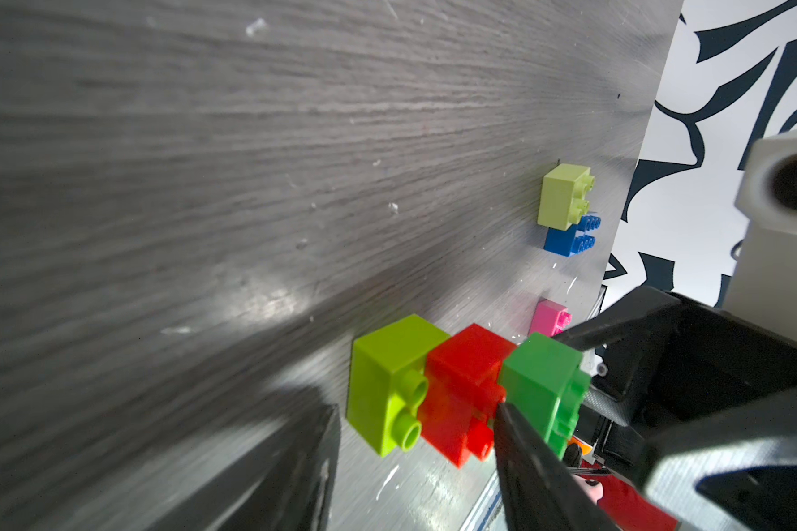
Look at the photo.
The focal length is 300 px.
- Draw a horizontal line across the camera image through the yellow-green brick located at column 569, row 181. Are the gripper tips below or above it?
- The gripper tips appear below the yellow-green brick located at column 569, row 181 in the camera image.
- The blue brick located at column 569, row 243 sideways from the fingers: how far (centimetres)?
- 11.4 cm to the right or so.
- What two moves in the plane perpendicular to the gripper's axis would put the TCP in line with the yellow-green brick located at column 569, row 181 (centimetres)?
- The gripper should go 9.4 cm to the right and 4.3 cm up.
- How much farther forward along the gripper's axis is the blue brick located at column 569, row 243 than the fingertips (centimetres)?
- Looks like 13.4 cm.
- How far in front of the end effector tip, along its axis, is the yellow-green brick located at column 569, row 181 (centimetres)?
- Around 11.5 cm to go.
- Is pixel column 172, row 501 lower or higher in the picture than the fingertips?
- In the picture, pixel column 172, row 501 appears lower than the fingertips.
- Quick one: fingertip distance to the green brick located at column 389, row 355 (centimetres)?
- My estimate: 2.2 cm.
